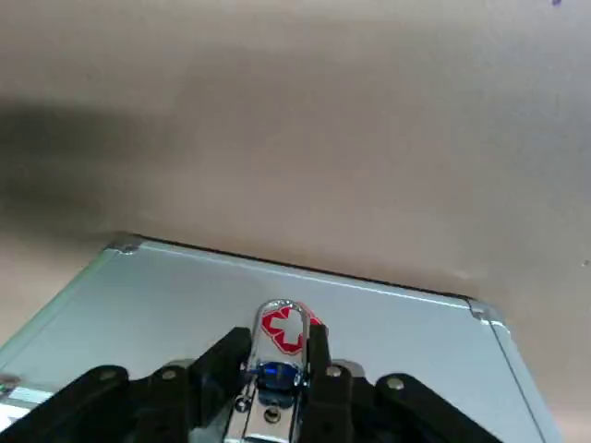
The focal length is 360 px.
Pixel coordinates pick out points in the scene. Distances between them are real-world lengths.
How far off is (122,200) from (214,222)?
0.197 feet

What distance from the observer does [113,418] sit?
0.093m

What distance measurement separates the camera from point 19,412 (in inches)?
5.25

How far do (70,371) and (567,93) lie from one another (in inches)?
9.69

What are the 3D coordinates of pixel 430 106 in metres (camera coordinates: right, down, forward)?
(0.064, -0.058, 0.172)

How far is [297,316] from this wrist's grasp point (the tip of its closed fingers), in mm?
27

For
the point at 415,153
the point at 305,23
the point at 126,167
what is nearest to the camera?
the point at 305,23

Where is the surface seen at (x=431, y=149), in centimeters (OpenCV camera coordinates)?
(6.8, -3.9, 18.2)

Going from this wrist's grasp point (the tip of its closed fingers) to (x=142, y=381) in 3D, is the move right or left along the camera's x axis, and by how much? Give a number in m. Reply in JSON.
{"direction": "left", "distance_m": 0.037}

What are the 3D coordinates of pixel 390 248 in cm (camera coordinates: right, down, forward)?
(5.5, 1.3, 21.3)

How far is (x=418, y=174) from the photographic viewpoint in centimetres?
18.9

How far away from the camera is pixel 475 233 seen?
20.1 cm

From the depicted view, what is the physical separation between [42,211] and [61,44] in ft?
0.366

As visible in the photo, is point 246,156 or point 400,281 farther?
point 400,281

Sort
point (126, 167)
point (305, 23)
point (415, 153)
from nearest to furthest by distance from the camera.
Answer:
point (305, 23) < point (415, 153) < point (126, 167)

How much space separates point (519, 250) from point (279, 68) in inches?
6.48

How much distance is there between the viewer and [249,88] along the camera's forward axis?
17.9cm

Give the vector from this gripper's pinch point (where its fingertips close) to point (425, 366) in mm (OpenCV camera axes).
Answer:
(69, 16, 13)

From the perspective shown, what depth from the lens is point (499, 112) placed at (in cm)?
16.8

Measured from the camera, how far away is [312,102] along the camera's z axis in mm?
179

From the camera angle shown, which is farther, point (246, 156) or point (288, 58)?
point (246, 156)

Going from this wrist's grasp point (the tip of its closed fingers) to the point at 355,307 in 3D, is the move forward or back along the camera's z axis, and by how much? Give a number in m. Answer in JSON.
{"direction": "forward", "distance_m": 0.042}

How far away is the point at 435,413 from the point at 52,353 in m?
0.152

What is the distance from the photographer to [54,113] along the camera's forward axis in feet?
0.658

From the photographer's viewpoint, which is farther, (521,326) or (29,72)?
(521,326)

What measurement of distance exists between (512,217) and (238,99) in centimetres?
15.9

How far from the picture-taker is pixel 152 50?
177mm
